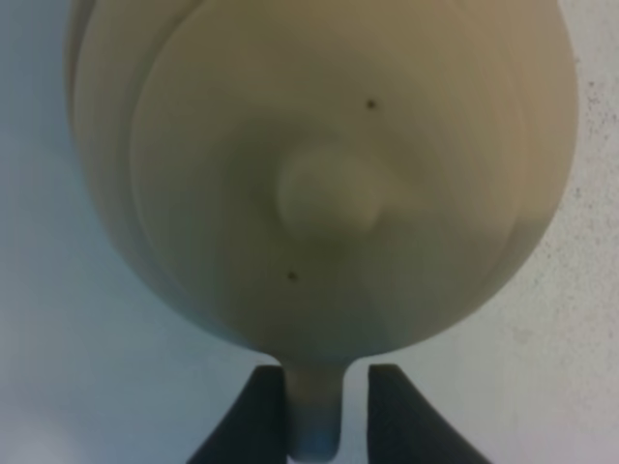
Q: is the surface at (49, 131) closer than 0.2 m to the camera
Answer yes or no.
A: yes
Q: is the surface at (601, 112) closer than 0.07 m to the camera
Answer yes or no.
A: no
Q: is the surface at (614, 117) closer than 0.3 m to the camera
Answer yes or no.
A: yes
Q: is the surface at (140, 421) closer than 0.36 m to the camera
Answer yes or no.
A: yes
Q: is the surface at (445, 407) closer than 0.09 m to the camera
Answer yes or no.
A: no
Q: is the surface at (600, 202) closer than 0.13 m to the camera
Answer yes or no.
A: no
